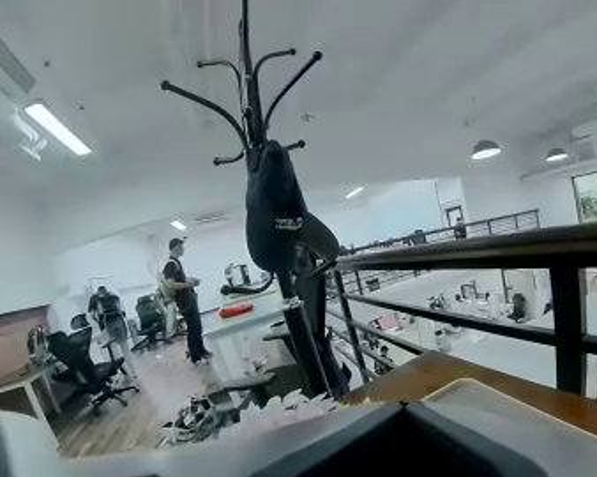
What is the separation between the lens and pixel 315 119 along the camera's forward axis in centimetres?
407.0

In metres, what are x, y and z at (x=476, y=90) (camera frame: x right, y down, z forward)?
(2.632, -2.551, 3.453)

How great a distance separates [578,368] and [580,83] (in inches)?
202.77

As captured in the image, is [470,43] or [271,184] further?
[470,43]

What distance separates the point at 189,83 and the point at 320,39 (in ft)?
5.275

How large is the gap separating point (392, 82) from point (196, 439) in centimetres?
469.9

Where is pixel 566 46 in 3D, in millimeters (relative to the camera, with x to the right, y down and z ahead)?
(3168, -2837, 2005)

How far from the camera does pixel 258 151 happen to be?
613 mm

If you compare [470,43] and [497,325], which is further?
[470,43]

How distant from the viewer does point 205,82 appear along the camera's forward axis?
325.4 cm

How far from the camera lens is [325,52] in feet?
10.304

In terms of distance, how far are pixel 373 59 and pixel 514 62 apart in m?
2.066

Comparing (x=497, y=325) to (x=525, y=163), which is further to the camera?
(x=525, y=163)

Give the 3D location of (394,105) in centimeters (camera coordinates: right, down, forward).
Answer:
(144.5, -227.5, 408.7)

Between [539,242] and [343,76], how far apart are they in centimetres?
396.0

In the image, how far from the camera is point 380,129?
166.75 inches

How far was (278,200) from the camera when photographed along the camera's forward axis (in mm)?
564

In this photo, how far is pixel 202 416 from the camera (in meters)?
1.853

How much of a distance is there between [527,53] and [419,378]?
4.458 m

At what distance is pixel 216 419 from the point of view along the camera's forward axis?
1868mm

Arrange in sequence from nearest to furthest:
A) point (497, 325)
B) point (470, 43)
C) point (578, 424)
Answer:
point (578, 424)
point (497, 325)
point (470, 43)

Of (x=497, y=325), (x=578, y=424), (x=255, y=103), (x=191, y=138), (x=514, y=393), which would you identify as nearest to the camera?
(x=578, y=424)

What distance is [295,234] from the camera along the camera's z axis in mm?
592
